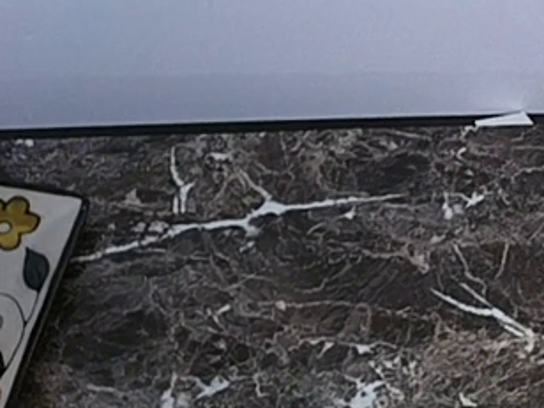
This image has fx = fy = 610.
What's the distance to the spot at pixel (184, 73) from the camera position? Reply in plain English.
Looking through the camera, the spot at pixel (184, 73) is about 49.9 centimeters away.
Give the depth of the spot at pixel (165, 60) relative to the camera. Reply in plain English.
Looking through the camera, the spot at pixel (165, 60) is about 48.8 centimeters away.
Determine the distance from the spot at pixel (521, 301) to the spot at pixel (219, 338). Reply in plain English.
Measured point to point, the spot at pixel (521, 301) and the spot at pixel (219, 338) are 21.0 centimeters apart.
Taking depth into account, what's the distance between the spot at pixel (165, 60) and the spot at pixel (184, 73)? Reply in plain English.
The estimated distance from the spot at pixel (184, 73) to the spot at pixel (165, 60) is 2.0 centimeters.
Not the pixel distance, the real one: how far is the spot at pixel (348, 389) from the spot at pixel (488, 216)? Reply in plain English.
The straight-line distance between the spot at pixel (348, 389) and the spot at pixel (488, 216) is 18.5 centimeters.
